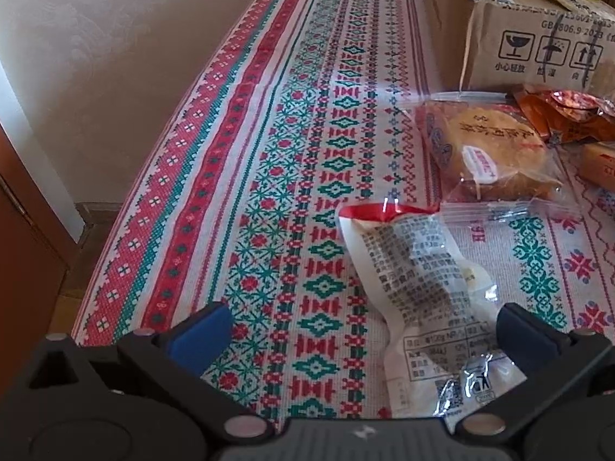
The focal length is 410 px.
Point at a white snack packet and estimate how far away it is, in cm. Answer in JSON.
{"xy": [437, 301], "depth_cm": 14.0}
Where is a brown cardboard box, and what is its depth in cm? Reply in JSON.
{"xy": [500, 33], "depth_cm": 20.9}
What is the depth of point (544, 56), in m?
0.217
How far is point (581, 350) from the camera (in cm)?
8.4
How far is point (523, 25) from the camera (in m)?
0.202
